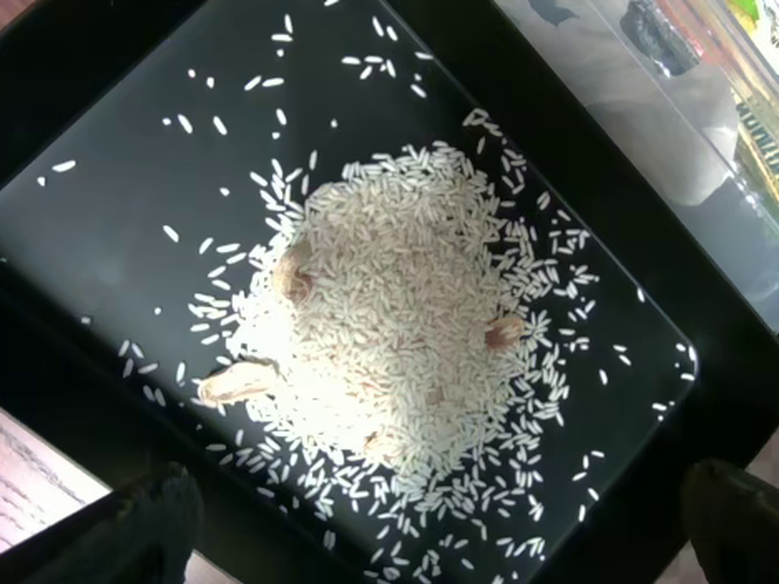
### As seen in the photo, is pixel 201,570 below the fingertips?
Yes.

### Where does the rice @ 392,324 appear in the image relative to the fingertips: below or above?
Above.

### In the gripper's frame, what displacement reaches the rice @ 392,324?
1.7 centimetres to the left; 2.6 centimetres down; 10.9 centimetres forward.

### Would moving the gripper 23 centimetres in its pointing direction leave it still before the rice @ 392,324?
No.

